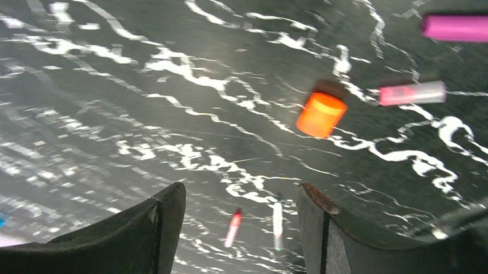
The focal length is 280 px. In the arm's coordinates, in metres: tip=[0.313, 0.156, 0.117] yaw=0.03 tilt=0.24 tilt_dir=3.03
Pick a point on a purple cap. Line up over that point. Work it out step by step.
Purple cap: pixel (470, 28)
Going straight down, the gripper lands at: (274, 82)
Gap right in the image ≈ 0.108 m
Gap up in the image ≈ 0.056 m
Image right, in the arm's axes = (cos(yaw), sin(yaw)) = (cos(0.03), sin(0.03)) = (1.000, 0.030)
Image up, in the arm's axes = (-sin(yaw), cos(yaw)) = (-0.030, 1.000)
Move = gap right × image right + gap up × image up = 0.108 × (1.000, 0.030) + 0.056 × (-0.030, 1.000) = (0.106, 0.059) m
Target = tip + move = (0.313, 0.156) + (0.106, 0.059) = (0.419, 0.215) m
Distance to move = √(0.106² + 0.059²) = 0.121 m
Lined up before moving (within 0.02 m)? 0.121 ≥ 0.02, so no
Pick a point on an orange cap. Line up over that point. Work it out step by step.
Orange cap: pixel (321, 114)
Going straight down, the gripper lands at: (274, 82)
Gap right in the image ≈ 0.040 m
Gap up in the image ≈ -0.013 m
Image right, in the arm's axes = (cos(yaw), sin(yaw)) = (cos(0.03), sin(0.03)) = (1.000, 0.030)
Image up, in the arm's axes = (-sin(yaw), cos(yaw)) = (-0.030, 1.000)
Move = gap right × image right + gap up × image up = 0.040 × (1.000, 0.030) + (-0.013) × (-0.030, 1.000) = (0.040, -0.012) m
Target = tip + move = (0.313, 0.156) + (0.040, -0.012) = (0.353, 0.144) m
Distance to move = √(0.040² + (-0.012)²) = 0.042 m
Lined up before moving (within 0.02 m)? 0.042 ≥ 0.02, so no
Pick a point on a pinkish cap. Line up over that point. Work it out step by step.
Pinkish cap: pixel (412, 93)
Going straight down, the gripper lands at: (274, 82)
Gap right in the image ≈ 0.096 m
Gap up in the image ≈ 0.010 m (measured parallel to the ground, though from here the point appears below the landing spot)
Image right, in the arm's axes = (cos(yaw), sin(yaw)) = (cos(0.03), sin(0.03)) = (1.000, 0.030)
Image up, in the arm's axes = (-sin(yaw), cos(yaw)) = (-0.030, 1.000)
Move = gap right × image right + gap up × image up = 0.096 × (1.000, 0.030) + 0.010 × (-0.030, 1.000) = (0.096, 0.013) m
Target = tip + move = (0.313, 0.156) + (0.096, 0.013) = (0.409, 0.169) m
Distance to move = √(0.096² + 0.013²) = 0.097 m
Lined up before moving (within 0.02 m)? 0.097 ≥ 0.02, so no
